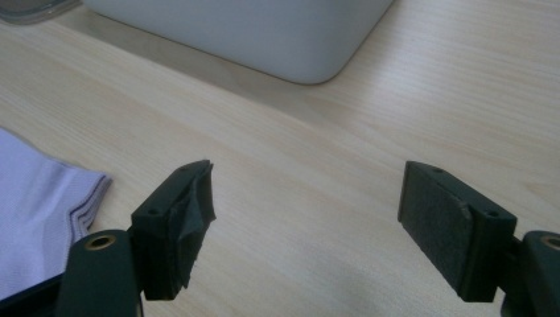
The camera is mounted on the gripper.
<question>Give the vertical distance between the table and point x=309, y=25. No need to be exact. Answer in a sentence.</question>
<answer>Relative to the table, the height of point x=309, y=25 is 2 inches.</answer>
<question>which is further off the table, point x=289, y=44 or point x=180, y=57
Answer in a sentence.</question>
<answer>The one that's higher is point x=289, y=44.</answer>
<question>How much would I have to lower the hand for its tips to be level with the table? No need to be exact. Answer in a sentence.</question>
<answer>The fingertips are 2 inches off the table.</answer>
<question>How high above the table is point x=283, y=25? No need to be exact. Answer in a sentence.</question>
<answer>Point x=283, y=25 is 2 inches above the table.</answer>
